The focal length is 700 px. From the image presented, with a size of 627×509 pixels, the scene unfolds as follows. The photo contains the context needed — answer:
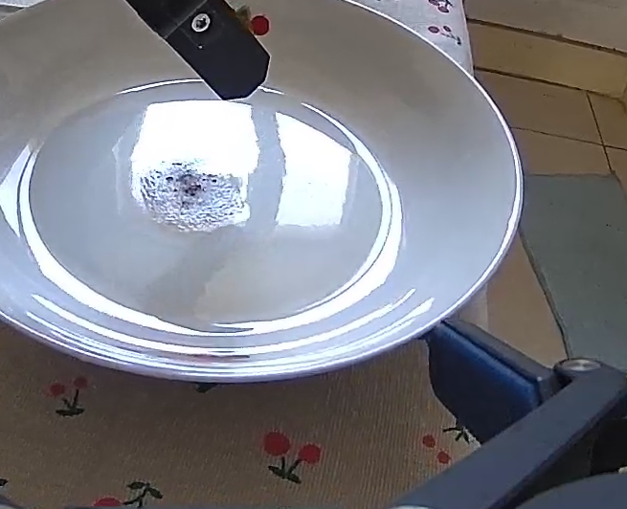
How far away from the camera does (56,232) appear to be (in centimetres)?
20.0

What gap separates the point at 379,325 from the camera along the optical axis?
0.167m

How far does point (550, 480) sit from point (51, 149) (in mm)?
195

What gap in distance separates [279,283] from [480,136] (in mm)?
80

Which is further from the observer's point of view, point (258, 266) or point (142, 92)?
point (142, 92)

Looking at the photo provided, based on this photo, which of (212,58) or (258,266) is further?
(258,266)

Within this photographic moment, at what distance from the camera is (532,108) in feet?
4.230

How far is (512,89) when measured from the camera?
1.318 m

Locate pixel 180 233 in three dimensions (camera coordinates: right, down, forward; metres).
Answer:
(-0.039, -0.006, 0.209)

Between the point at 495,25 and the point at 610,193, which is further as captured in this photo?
the point at 495,25

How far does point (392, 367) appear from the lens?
0.194 meters

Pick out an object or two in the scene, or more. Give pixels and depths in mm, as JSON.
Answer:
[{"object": "white plate", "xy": [324, 263], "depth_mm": 207}]

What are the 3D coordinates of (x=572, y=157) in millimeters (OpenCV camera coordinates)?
(464, -158, 1203)

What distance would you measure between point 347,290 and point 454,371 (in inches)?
3.05

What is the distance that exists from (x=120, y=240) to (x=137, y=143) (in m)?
0.046

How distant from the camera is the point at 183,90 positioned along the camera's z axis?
25.8 cm

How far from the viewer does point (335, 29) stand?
26.4 cm

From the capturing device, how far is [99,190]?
8.52 inches
